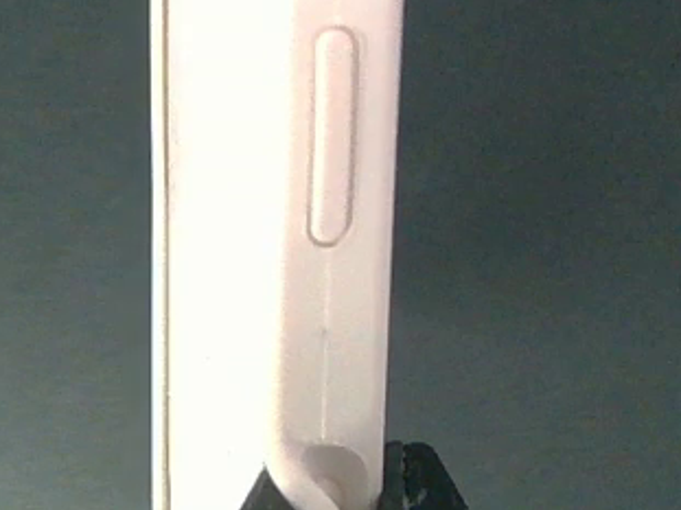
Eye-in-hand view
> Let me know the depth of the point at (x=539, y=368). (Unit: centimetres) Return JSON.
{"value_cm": 22.0}
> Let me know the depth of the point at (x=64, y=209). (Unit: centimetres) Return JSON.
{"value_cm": 22.2}
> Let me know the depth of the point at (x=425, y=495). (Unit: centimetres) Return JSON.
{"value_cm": 7.9}
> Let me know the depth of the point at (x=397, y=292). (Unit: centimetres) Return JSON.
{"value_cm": 22.0}
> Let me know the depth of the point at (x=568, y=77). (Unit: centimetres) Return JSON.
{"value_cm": 21.5}
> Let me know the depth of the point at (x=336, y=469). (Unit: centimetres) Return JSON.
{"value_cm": 7.7}
